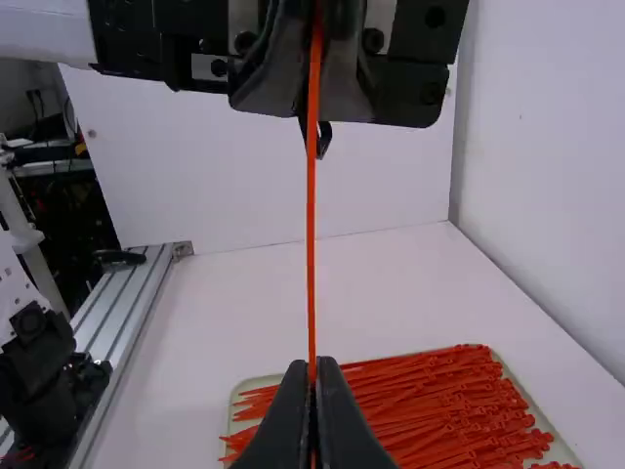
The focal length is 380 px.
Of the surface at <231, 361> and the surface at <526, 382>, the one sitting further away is the surface at <231, 361>.
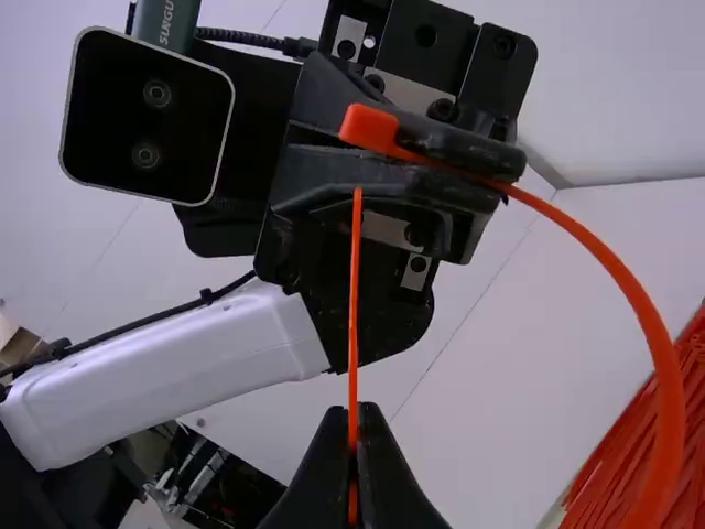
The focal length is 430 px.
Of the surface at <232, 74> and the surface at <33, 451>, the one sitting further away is the surface at <33, 451>.
